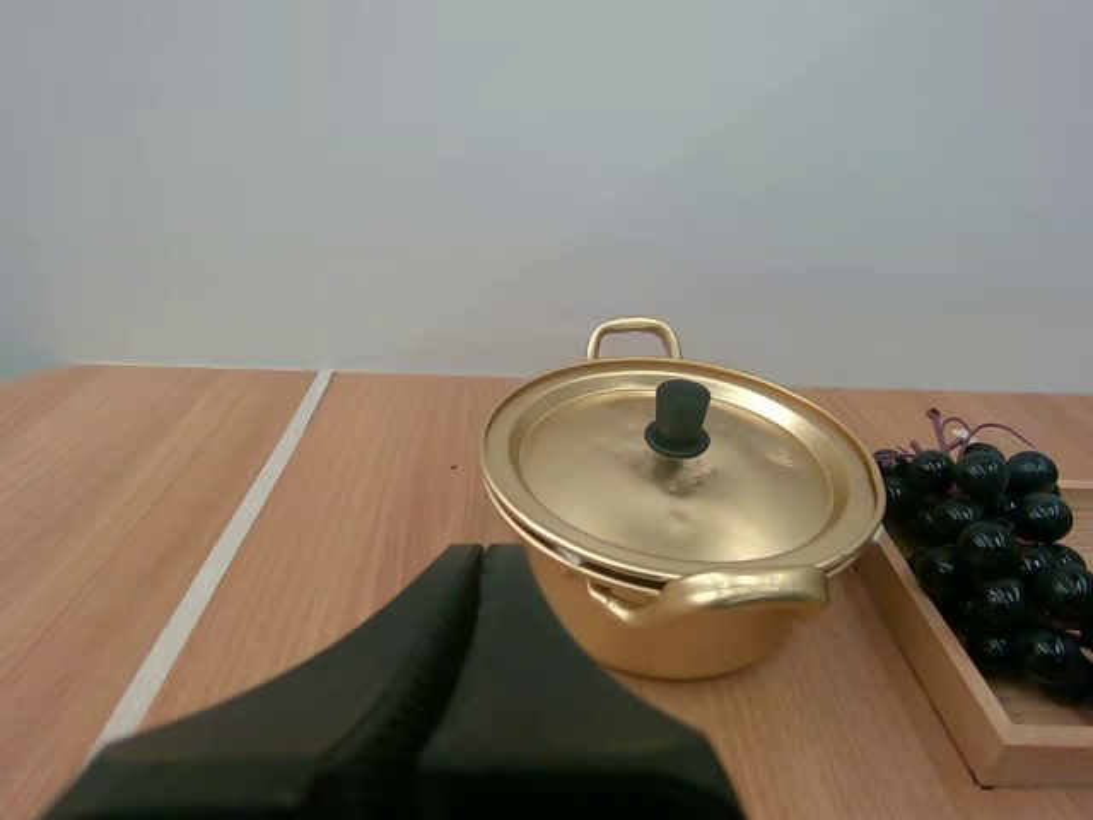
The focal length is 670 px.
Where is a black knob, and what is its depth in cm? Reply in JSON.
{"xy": [677, 436], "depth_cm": 27.9}
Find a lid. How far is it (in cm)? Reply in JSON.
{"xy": [670, 468], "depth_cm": 27.1}
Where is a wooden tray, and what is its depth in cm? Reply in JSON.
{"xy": [1018, 738], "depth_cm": 22.9}
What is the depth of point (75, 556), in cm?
31.6
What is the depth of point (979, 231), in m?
0.45
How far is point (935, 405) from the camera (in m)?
0.49
